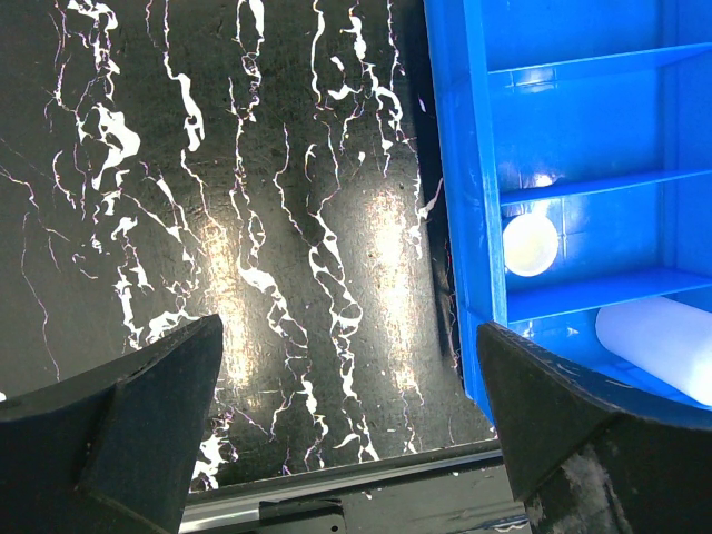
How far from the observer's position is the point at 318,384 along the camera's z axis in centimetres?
35.9

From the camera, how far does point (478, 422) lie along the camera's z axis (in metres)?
0.385

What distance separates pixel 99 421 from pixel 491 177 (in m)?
0.233

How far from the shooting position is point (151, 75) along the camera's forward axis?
11.78 inches

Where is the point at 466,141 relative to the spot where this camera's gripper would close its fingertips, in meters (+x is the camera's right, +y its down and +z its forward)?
(0.070, -0.100, 0.120)

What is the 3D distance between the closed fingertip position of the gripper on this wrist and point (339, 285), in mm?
196

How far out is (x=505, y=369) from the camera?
12.2 centimetres

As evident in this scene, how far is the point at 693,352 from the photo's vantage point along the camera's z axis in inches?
10.98

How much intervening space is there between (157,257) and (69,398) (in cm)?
27.2

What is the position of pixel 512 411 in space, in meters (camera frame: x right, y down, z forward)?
(0.042, 0.038, 0.117)

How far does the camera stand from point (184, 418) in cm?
11.2

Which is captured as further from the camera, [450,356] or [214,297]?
[450,356]

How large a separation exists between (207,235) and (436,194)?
17.8 centimetres

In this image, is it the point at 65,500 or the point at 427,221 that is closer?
the point at 65,500

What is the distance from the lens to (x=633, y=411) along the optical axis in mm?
72

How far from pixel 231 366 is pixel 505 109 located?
29.3 centimetres

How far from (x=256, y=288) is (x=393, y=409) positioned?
6.13 inches

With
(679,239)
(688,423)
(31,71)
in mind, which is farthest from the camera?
(679,239)

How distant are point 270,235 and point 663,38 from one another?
0.339 meters

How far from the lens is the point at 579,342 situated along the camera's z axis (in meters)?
0.377

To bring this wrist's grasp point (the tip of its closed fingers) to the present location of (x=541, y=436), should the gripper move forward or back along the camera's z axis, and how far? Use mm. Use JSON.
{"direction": "back", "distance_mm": 49}

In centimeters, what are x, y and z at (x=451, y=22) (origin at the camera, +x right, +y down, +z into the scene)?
(5.6, -15.0, 25.9)

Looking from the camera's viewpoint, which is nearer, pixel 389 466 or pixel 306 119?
pixel 306 119

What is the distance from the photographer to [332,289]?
1.132ft

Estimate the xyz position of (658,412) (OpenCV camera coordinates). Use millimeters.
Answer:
(50, 24, 72)

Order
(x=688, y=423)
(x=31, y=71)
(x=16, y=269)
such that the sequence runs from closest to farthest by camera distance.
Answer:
1. (x=688, y=423)
2. (x=31, y=71)
3. (x=16, y=269)

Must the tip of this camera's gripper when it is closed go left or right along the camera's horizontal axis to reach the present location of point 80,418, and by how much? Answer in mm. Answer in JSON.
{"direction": "left", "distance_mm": 43}
